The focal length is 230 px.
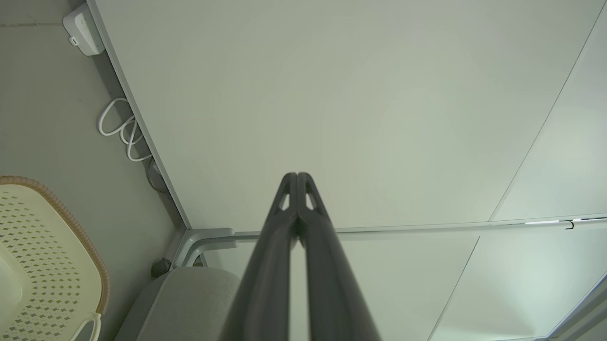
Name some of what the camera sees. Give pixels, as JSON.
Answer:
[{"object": "basket", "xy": [42, 255]}]

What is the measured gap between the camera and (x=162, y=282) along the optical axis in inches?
25.14

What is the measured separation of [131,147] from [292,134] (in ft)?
1.621

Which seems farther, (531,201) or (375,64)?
(531,201)

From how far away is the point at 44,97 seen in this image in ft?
1.470

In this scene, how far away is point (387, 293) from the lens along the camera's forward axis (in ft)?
3.722

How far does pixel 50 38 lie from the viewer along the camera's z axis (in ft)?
1.499

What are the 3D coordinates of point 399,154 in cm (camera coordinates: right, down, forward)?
(30.1, -2.6, 70.9)

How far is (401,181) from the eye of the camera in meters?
0.767

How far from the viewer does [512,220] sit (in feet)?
2.797

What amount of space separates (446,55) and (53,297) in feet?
3.145

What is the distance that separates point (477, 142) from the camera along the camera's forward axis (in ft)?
2.249

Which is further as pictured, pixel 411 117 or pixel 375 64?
pixel 411 117

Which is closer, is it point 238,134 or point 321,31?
point 321,31

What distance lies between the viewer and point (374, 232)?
89.9 centimetres

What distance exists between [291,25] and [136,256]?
788mm

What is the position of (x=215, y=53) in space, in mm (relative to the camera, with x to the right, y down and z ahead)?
(-206, -261, 550)

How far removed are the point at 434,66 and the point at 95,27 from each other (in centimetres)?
82.7
